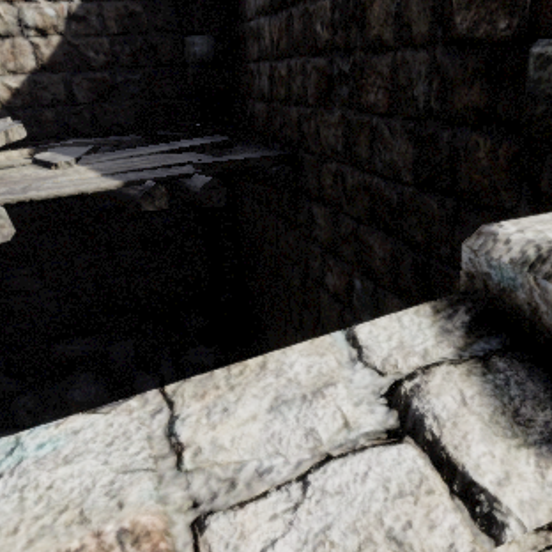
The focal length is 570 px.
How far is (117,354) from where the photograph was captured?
9.39 m

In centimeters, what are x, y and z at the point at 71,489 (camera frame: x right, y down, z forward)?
(-38, 41, 113)

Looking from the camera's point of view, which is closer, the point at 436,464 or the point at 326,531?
the point at 326,531

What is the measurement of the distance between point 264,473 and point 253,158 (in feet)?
17.0

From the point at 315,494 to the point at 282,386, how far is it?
0.29m

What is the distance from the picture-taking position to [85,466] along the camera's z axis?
1.17 metres

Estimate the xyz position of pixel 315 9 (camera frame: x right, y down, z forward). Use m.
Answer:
(0.40, -2.48, 5.28)

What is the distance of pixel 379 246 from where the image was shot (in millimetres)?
4751

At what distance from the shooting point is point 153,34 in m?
9.15

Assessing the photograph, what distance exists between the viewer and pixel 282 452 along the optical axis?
1.13 m

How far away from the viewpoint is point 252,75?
758 centimetres

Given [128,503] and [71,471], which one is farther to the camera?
[71,471]

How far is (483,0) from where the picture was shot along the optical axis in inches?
119

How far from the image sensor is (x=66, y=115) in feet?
30.1

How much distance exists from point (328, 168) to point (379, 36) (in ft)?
4.97

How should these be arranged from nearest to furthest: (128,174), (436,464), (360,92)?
(436,464) < (360,92) < (128,174)

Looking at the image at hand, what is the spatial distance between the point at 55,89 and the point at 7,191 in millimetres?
4527

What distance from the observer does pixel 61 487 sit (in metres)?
1.13

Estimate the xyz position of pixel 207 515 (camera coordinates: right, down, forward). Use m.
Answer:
(-0.12, 0.43, 1.04)

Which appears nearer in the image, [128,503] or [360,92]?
[128,503]

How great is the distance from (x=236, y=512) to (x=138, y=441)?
0.93ft

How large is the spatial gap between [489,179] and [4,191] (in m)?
4.02

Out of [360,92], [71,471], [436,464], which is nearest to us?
[436,464]
